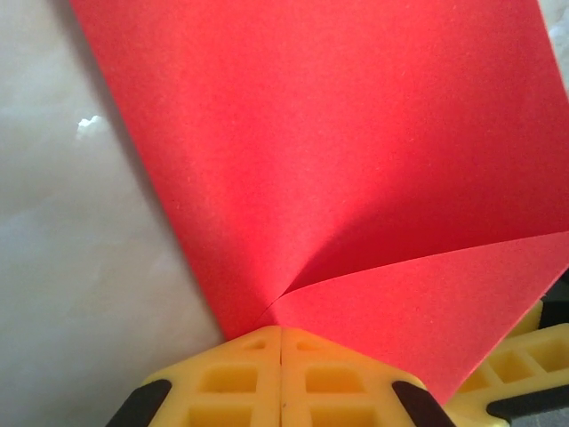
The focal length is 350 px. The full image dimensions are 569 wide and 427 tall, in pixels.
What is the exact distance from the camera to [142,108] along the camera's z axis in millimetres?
61

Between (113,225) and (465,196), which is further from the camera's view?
(465,196)

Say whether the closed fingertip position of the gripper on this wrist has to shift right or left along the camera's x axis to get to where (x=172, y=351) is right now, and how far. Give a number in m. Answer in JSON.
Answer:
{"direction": "left", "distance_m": 0.024}

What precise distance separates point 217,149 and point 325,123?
0.031 meters

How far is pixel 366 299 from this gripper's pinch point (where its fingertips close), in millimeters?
26

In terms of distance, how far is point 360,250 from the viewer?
97mm

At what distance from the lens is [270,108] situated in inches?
3.03

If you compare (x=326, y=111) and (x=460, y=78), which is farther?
(x=460, y=78)

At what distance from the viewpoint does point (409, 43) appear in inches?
4.08

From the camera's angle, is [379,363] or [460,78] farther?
[460,78]

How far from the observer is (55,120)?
2.12 inches

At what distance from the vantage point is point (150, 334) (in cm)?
7.2

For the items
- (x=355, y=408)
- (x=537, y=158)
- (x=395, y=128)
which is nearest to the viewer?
(x=355, y=408)

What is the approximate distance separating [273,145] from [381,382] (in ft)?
0.172

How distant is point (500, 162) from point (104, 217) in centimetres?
12.9

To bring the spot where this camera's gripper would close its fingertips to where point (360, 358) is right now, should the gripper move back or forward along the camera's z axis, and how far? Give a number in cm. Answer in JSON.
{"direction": "back", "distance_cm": 2.1}

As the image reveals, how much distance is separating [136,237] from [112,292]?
11 millimetres

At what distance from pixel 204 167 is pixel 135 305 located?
3.0 cm

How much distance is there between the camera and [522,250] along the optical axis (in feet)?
0.363

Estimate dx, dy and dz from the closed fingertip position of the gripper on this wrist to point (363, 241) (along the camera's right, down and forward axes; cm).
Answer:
(2.3, -2.7, 0.4)

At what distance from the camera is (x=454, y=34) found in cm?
11.5

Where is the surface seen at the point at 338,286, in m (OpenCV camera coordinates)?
(0.016, 0.018, 0.093)

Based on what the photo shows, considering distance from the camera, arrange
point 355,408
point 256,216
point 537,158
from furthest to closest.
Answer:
point 537,158
point 256,216
point 355,408

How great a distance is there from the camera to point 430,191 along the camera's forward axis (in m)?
0.111

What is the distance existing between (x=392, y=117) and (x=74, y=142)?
0.270 ft

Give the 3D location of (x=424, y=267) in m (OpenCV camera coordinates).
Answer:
(0.044, 0.015, 0.104)

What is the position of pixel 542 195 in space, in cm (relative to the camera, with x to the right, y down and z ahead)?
(9.4, -0.8, 12.4)
